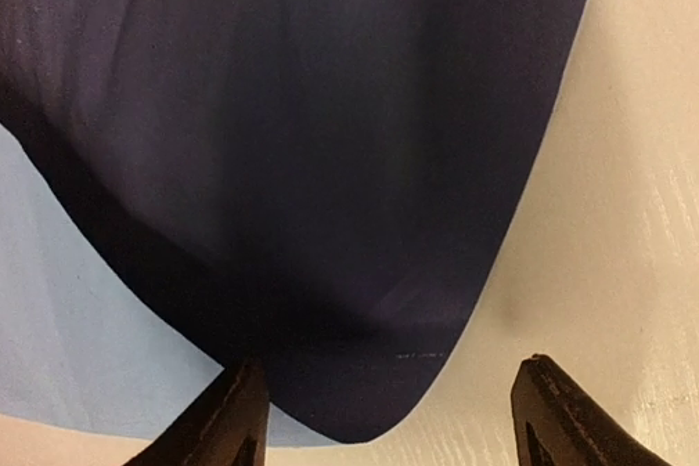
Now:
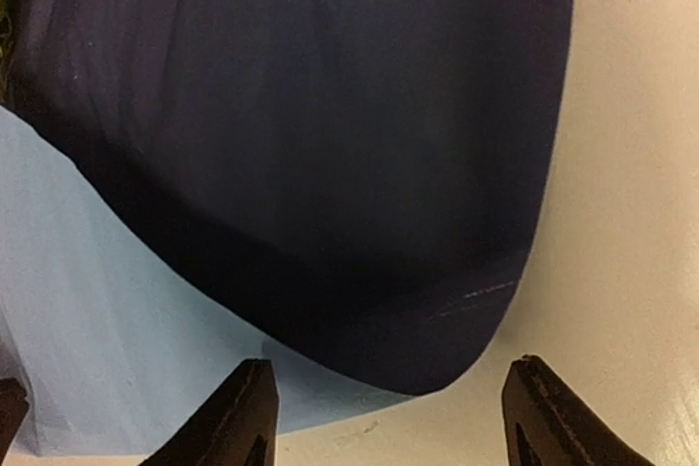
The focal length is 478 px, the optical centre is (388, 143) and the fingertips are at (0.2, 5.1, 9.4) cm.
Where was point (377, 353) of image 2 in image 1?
[308, 391]
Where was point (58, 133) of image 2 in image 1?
out of view
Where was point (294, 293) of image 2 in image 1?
[232, 323]
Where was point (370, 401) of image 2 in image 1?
[299, 438]
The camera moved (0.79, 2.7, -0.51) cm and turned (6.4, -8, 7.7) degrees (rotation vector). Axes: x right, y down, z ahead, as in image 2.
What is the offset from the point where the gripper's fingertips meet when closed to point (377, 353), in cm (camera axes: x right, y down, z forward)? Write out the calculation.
Same point in image 1: (308, 391)
Lens distortion: too large to triangulate
Depth by eye ~ 11.9 cm
Right of the camera ~ -0.3 cm
Down from the camera ~ 5.6 cm
From the fingertips = (right, down, depth) - fingertips = (-0.3, 5.6, 11.9) - (0.2, 5.1, 9.4) = (-0.5, 0.5, 2.5) cm
Would closing now pinch that exact spot? no
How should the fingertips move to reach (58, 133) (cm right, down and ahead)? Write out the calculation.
Same point in image 1: out of view, so can't triangulate
Depth by eye ~ 19.9 cm
Right of the camera ~ -16.4 cm
Down from the camera ~ -0.5 cm
From the fingertips = (right, down, depth) - fingertips = (-16.4, -0.5, 19.9) - (0.2, 5.1, 9.4) = (-16.6, -5.6, 10.5) cm
Would closing now pinch that exact spot? no
